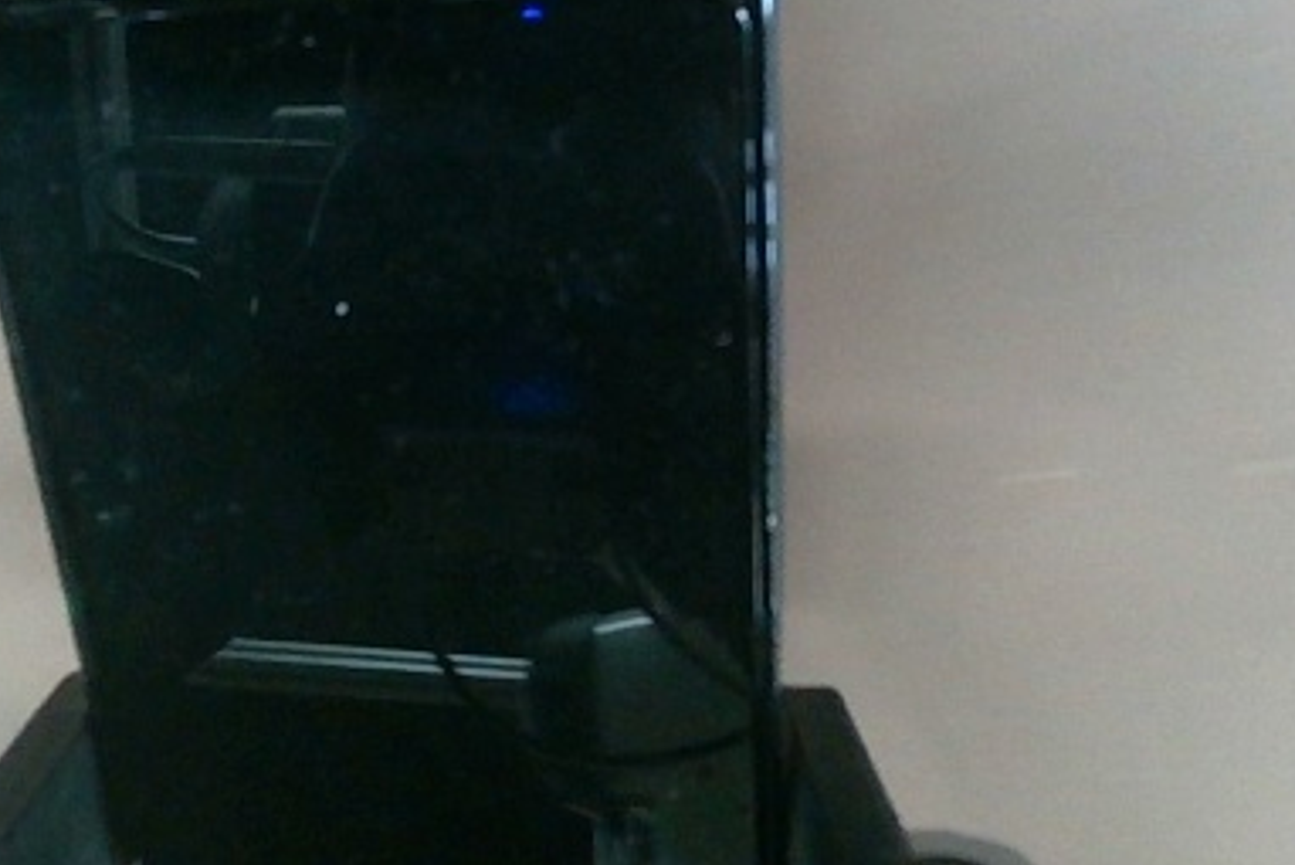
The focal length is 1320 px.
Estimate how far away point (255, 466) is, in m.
0.122
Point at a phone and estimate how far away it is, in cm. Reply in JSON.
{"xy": [388, 256], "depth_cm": 11.4}
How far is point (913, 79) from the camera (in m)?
0.177
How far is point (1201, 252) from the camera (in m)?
0.184
